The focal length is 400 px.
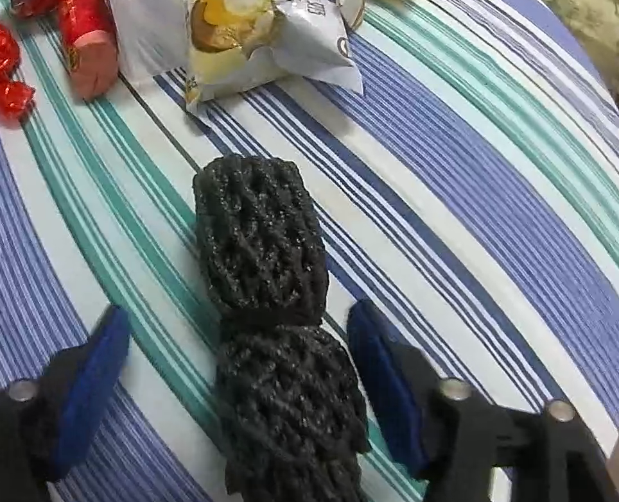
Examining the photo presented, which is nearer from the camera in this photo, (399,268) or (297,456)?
(297,456)

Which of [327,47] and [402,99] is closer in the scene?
[327,47]

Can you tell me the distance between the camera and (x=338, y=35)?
0.155 metres

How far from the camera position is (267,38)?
0.516 feet

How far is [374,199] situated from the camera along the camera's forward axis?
17.3 cm

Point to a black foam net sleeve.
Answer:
(271, 317)

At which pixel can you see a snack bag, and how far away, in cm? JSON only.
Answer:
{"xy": [273, 35], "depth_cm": 15.7}

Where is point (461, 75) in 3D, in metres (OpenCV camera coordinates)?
(0.095, -0.101, 0.207)

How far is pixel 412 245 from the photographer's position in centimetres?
16.7

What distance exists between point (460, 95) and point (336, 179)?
0.097 m

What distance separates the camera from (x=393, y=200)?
174 mm

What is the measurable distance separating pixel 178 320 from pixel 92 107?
0.406ft

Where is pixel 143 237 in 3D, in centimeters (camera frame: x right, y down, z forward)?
(-6.9, -0.5, 15.5)

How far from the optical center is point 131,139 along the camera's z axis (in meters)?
0.170

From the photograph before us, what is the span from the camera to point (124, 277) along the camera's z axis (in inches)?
5.85

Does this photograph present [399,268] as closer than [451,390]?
No

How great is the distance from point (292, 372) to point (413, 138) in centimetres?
13.3

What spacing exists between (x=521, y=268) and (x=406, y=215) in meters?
0.064

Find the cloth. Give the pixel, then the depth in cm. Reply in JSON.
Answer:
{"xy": [459, 175], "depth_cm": 18.2}

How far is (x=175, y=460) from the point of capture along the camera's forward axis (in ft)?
0.421
